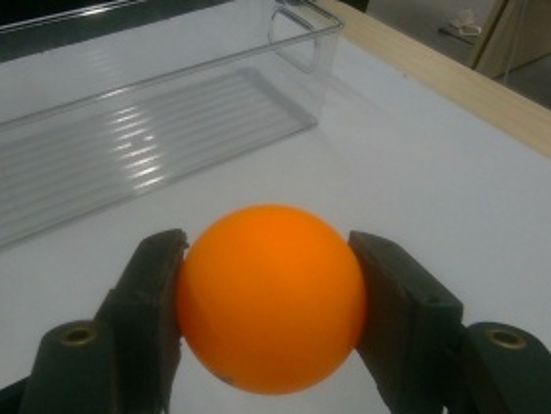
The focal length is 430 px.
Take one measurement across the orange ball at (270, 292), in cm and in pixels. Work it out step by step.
Real size ~ 3.6 cm
Endpoints: (270, 206), (270, 393)
Size in the image = 393 - 206 = 187 px
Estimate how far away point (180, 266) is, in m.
0.089
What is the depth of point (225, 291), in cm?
7.7
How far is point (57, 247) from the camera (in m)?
0.236
